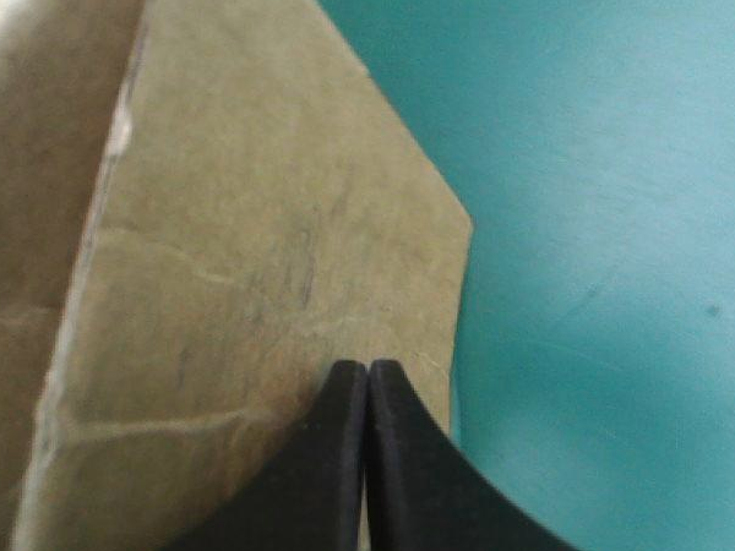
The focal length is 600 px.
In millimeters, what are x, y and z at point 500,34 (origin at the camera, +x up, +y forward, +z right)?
(96, 237, 53)

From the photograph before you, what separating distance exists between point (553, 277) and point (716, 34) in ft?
0.330

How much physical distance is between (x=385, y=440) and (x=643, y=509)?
16.1 cm

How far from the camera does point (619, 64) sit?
0.725ft

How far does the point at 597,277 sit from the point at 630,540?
9.0 cm

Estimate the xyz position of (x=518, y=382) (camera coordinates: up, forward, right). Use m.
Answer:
(-0.040, 0.229, 0.056)

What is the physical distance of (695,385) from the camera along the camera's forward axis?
208 mm

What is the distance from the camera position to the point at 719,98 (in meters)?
0.209

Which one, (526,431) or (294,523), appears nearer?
(294,523)

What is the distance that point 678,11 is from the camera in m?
0.214

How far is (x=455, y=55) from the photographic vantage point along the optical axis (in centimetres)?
24.4

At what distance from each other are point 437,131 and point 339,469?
0.187m

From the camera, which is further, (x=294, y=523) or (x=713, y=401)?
(x=713, y=401)

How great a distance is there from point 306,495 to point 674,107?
0.200 metres

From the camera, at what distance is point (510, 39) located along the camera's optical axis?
0.236 metres

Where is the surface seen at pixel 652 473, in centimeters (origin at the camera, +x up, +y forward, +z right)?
(-6.7, 21.1, 9.6)

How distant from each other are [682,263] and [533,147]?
67mm

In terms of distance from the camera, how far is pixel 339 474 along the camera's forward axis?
0.080m

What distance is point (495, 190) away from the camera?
0.774 ft

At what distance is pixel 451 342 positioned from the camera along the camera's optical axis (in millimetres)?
223
